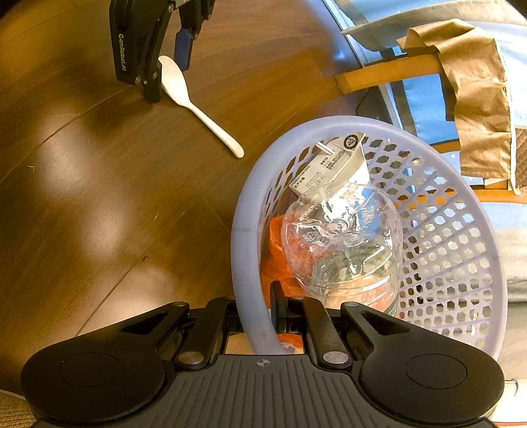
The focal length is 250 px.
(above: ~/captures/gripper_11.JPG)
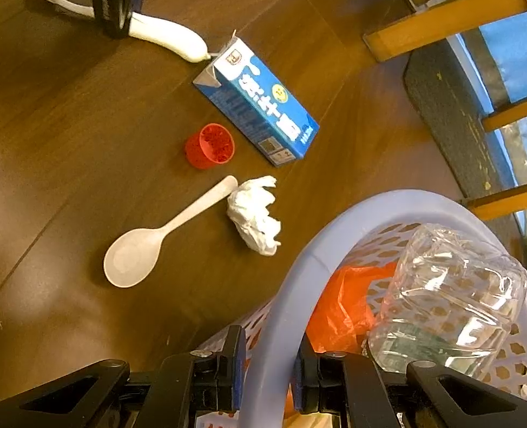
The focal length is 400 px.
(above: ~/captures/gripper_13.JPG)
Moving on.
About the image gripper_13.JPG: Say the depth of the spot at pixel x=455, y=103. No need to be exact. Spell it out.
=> Thirty-two inches.
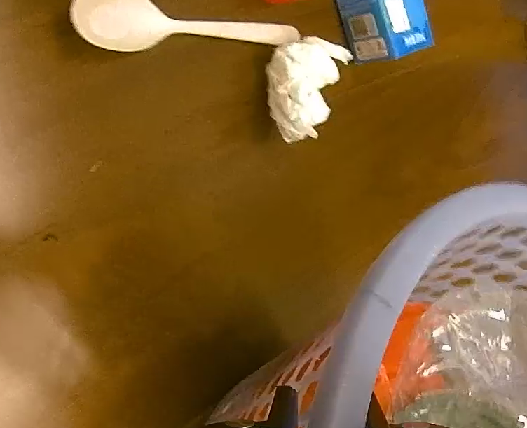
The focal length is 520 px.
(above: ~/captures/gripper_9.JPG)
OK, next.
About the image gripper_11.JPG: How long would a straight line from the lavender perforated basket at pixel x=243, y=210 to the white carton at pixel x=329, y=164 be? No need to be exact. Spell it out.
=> Three inches.
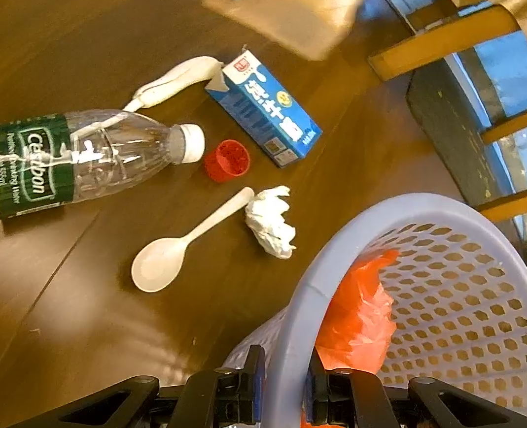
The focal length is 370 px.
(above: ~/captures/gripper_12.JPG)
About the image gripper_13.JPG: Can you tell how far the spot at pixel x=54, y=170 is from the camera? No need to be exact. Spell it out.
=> Ten inches.
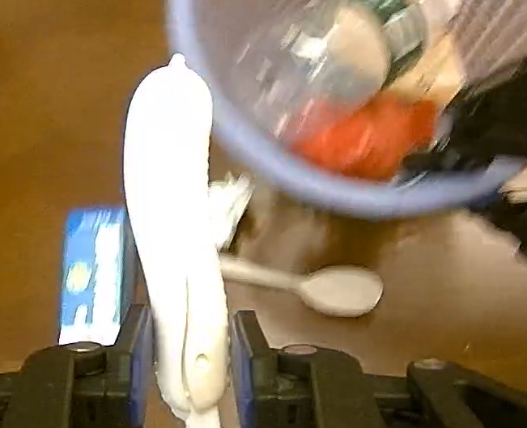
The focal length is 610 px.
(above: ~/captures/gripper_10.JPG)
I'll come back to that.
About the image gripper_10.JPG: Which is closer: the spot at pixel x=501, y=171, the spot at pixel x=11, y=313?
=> The spot at pixel x=501, y=171.
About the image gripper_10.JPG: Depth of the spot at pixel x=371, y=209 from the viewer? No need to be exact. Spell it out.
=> Twelve inches.
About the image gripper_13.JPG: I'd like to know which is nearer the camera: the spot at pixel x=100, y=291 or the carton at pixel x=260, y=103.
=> The spot at pixel x=100, y=291.
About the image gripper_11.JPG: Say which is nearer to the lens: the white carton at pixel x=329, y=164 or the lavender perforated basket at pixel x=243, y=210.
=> The lavender perforated basket.
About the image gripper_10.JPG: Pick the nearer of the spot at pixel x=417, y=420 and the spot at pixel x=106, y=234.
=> The spot at pixel x=417, y=420.
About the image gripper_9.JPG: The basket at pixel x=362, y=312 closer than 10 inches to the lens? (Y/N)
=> Y.
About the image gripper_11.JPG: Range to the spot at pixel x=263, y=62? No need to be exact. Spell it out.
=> Thirteen inches.
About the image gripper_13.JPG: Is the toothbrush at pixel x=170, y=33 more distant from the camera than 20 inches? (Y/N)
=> N.
